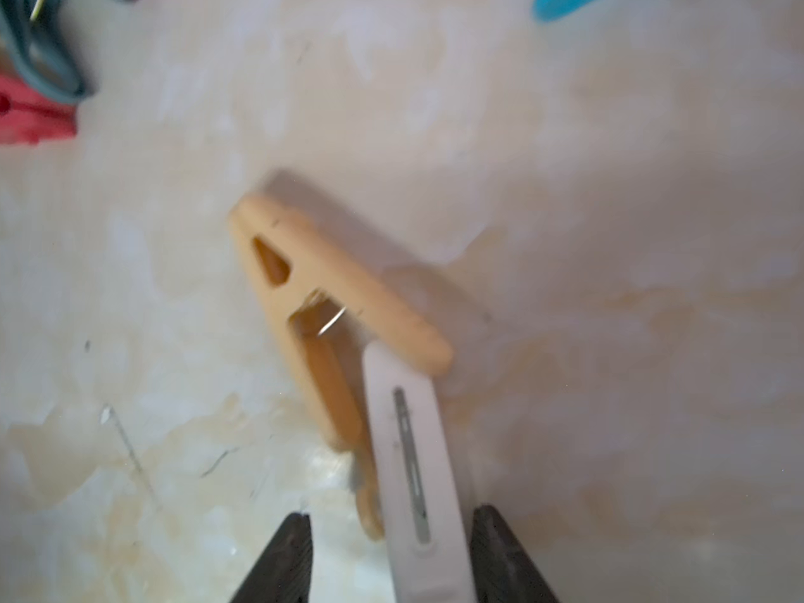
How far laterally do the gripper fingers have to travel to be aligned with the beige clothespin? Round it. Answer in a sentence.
It's 2 cm left.

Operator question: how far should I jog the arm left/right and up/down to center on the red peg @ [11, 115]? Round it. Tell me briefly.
Roughly 11 cm left and 8 cm up.

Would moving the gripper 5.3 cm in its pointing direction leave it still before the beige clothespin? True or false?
False

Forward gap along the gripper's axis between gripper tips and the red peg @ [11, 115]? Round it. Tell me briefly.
7 cm from the fingertips.

